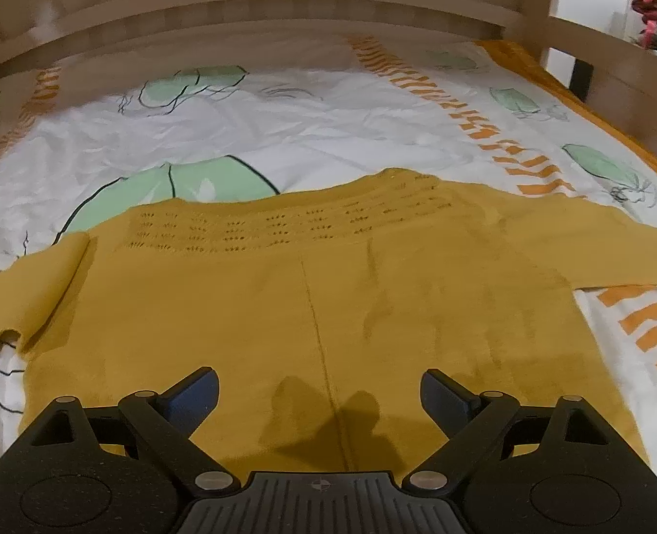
[request] dist the wooden slatted headboard at (246, 9) to the white sheet at (300, 126)? (in millimeters) Roughly is fine. Return JSON.
[reply] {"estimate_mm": 694}
[request] dist point (340, 63) to the mustard-yellow knit sweater at (324, 297)? (in millimeters) Roughly is fine. Return JSON.
[reply] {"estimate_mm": 661}
[request] dist point (284, 491) to point (73, 178)? (in millimeters) Roughly is fine. Return JSON.
[reply] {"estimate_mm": 442}
[request] dist point (378, 29) to point (601, 98)? (in millimeters) Roughly is fine. Return JSON.
[reply] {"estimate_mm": 646}
[request] dist point (257, 193) to point (307, 262)? (in millimeters) Roughly is fine. Return JSON.
[reply] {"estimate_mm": 111}
[request] Which one is more in the foreground, point (378, 29) or the mustard-yellow knit sweater at (324, 297)? Return JSON.
[reply] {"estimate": "mustard-yellow knit sweater at (324, 297)"}
[request] From where this photo was taken, how far away is the white sheet at (300, 126)? (in millimeters) Roughly is fine. Return JSON.
[reply] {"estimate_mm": 417}
